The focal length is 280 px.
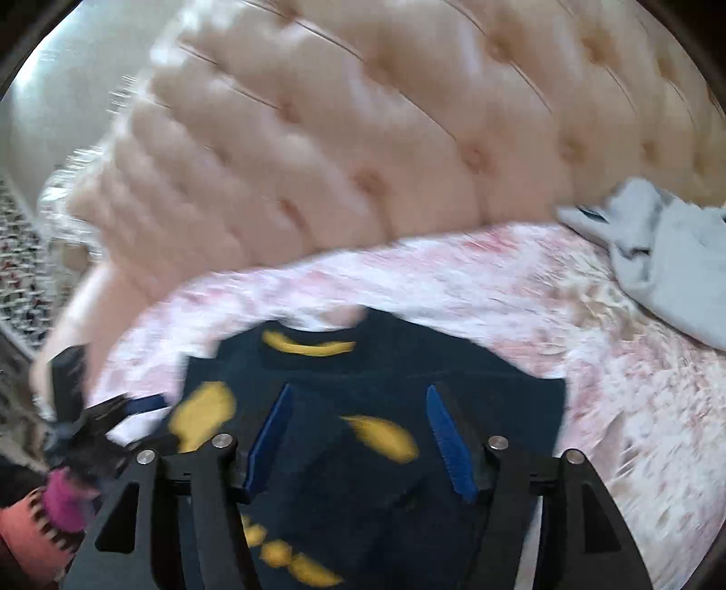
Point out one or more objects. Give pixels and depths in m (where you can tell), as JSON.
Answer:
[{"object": "sweater", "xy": [372, 363], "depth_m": 0.205}, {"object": "padded armrest", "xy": [86, 309]}, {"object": "tufted cream backrest", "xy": [409, 136], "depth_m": 0.282}, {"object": "crumpled grey garment", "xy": [672, 263]}, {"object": "cover", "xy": [590, 409], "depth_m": 0.122}]

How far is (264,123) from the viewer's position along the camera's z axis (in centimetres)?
29.7

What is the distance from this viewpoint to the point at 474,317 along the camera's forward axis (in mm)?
213

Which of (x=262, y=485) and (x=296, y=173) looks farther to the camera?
(x=296, y=173)

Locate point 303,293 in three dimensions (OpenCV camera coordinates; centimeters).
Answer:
(-6.8, -2.2, 34.1)

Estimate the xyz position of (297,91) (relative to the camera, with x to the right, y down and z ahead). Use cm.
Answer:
(-7.5, -27.0, 25.9)

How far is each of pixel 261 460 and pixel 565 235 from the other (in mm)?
324

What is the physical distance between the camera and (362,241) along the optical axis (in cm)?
41.1

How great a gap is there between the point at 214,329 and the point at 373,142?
1.094 ft

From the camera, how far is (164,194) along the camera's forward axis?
1.363 ft

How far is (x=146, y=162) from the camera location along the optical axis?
0.371m

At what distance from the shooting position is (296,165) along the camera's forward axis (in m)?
0.337

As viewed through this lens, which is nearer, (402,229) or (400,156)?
(400,156)

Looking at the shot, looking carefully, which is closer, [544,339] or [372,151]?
[544,339]

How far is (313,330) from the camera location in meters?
0.273

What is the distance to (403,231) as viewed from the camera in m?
0.385

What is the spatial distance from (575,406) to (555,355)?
0.042 metres

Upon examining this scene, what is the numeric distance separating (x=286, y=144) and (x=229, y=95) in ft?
0.400
